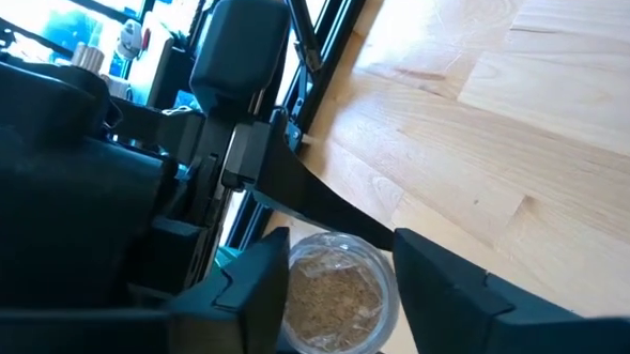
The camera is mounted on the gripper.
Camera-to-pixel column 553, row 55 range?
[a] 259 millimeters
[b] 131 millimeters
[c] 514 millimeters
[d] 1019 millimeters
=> a
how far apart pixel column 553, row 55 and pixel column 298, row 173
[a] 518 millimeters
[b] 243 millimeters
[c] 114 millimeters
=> b
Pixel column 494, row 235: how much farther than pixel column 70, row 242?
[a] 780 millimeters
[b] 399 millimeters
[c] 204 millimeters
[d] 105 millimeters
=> c
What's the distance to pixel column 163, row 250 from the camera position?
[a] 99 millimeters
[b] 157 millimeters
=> a
